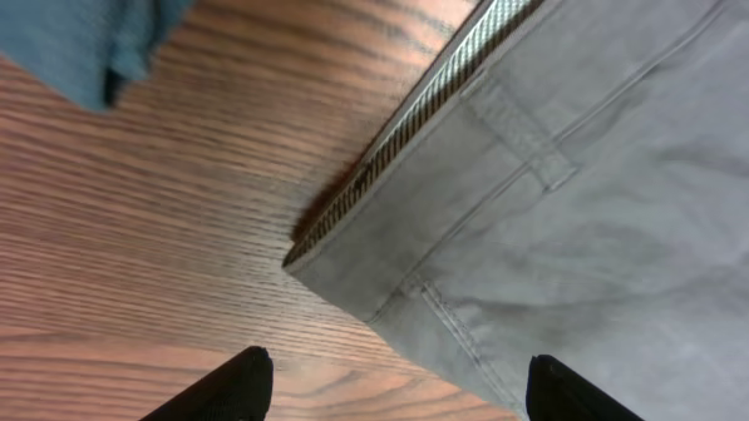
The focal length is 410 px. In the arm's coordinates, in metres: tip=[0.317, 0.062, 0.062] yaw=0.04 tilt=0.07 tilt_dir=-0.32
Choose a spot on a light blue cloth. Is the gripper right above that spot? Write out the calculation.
Light blue cloth: pixel (82, 41)
Spot straight below the gripper: (389, 230)
Error right in the picture: about -0.064 m
Error up in the picture: about 0.069 m
Picture right, in the arm's axes = (cos(yaw), sin(yaw)) = (cos(0.04), sin(0.04)) = (0.999, 0.040)
Picture up, in the arm's axes = (-sin(yaw), cos(yaw)) = (-0.040, 0.999)
Move = error right * picture right + error up * picture up = -0.064 * (0.999, 0.040) + 0.069 * (-0.040, 0.999) = (-0.067, 0.066) m
New position = tip + move = (0.317, 0.062) + (-0.067, 0.066) = (0.250, 0.128) m
Distance to move = sqrt((-0.067)^2 + 0.066^2) = 0.094 m
Lined up (within 0.02 m)? 0.094 >= 0.02, so no
